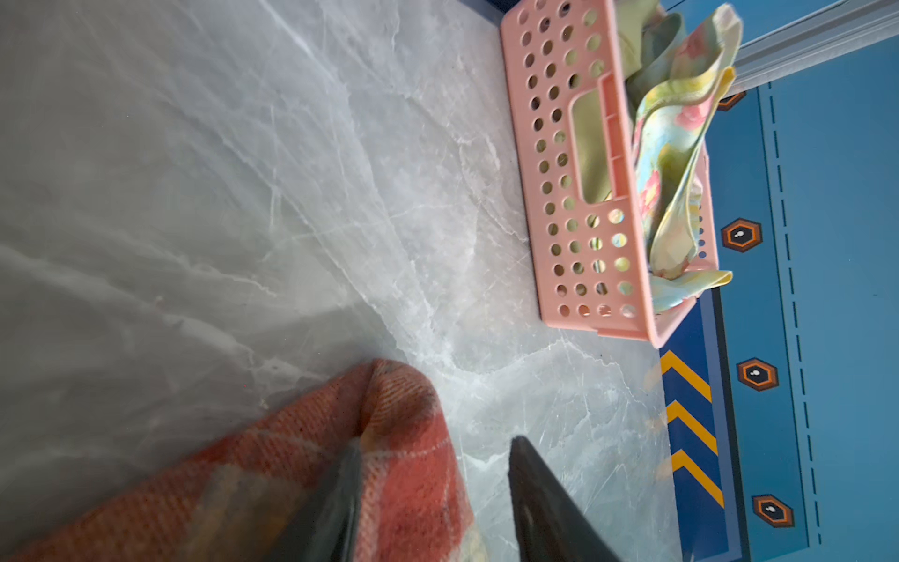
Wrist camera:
How far is the cloth seen at (213, 510) laterally from where the fingertips are in mm? No need to be exact.
66 mm left
vertical offset, wrist-cam image, gripper line to the cloth seen at (213, 510)
(in mm) No need to be exact.
12 mm down
